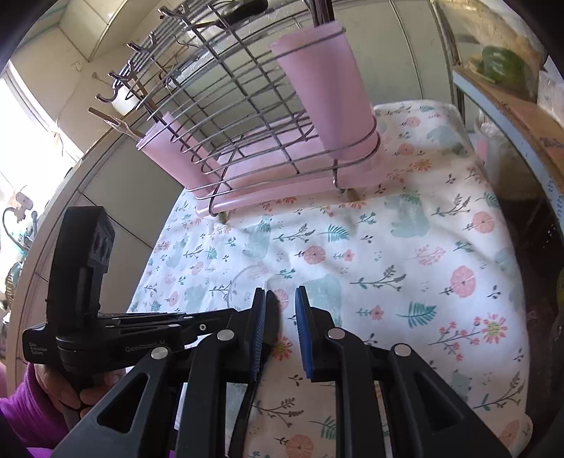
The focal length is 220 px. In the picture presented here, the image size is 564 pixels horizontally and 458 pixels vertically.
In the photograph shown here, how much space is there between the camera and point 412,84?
2.036 ft

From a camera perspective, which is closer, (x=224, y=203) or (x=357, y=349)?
(x=357, y=349)

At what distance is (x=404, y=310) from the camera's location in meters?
0.132

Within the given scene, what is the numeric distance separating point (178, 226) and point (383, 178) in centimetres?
33.3

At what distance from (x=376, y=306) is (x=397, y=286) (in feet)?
0.072

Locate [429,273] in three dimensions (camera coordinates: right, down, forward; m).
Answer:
(0.114, 0.026, 0.136)

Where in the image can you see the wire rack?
(226,106)

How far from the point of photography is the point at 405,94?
26.48 inches

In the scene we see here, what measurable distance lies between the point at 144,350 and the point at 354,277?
15.9 cm

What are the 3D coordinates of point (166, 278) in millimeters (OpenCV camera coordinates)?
(-178, 61, 303)

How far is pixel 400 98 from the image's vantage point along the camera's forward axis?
0.703 metres

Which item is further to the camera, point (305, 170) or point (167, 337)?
point (305, 170)

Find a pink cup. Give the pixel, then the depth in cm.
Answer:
(328, 92), 13.1 cm

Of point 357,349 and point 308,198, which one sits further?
point 308,198

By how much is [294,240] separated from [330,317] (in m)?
0.133

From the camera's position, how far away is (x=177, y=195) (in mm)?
972

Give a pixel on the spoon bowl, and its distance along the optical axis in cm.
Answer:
[243,282], 22.4 cm

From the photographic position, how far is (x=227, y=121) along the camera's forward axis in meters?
1.030

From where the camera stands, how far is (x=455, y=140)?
0.164m

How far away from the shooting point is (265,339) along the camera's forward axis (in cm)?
17.4

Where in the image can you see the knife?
(273,317)
